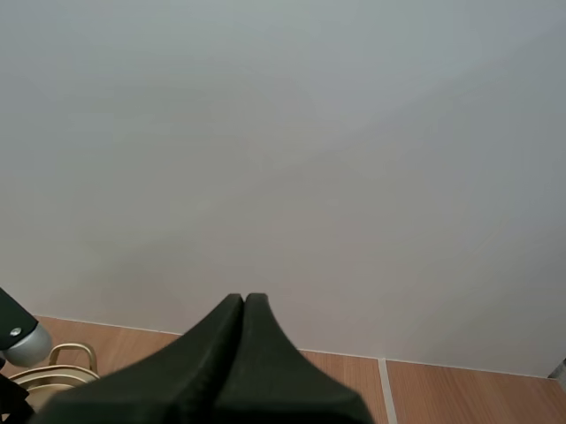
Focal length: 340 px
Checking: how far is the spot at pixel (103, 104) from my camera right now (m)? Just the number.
0.332
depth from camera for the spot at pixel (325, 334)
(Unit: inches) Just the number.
19.9
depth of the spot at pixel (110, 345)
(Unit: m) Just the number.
0.508
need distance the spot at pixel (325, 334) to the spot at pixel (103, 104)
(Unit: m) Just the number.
0.409
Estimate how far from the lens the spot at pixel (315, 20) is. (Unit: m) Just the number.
0.279
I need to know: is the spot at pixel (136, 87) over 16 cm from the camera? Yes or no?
Yes.
